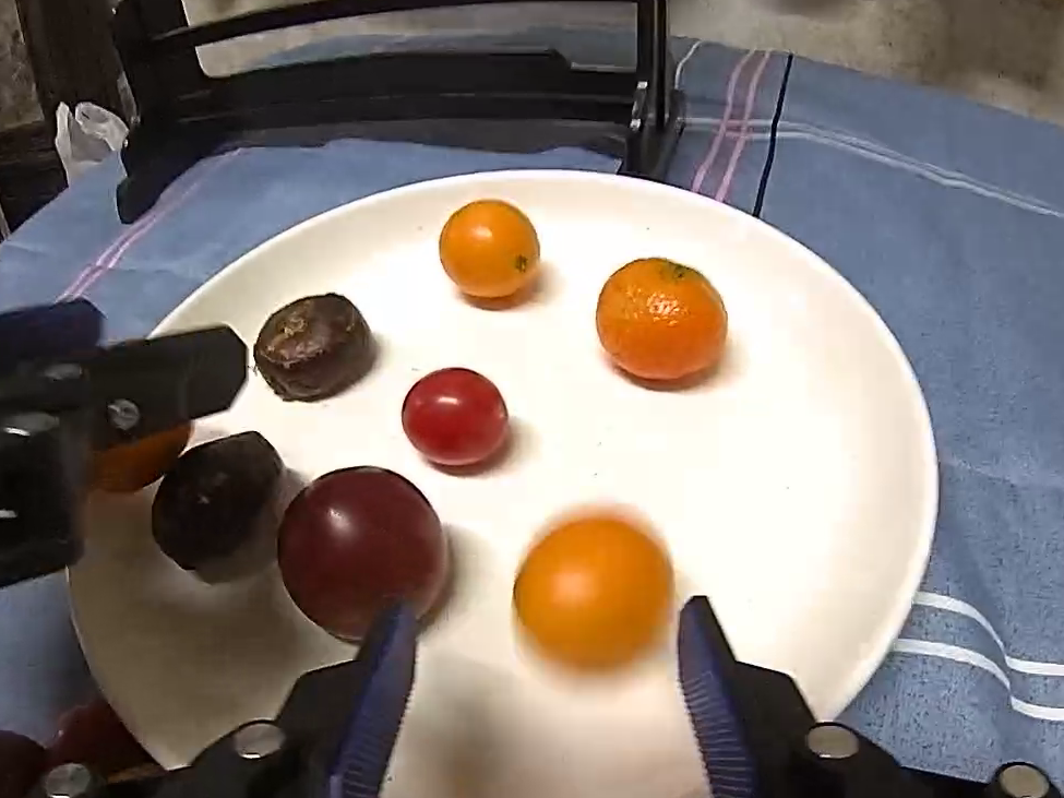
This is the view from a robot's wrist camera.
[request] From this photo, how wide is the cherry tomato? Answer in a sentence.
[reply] I'd put it at 1.2 in.
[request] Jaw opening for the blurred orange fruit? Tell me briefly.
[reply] Close to 1.5 in.
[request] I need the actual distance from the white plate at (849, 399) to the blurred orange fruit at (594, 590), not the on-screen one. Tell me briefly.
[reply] About 4.1 in apart.
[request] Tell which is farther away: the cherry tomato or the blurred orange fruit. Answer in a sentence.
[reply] It would be the cherry tomato.
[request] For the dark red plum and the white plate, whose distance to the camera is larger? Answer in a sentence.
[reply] That would be the white plate.
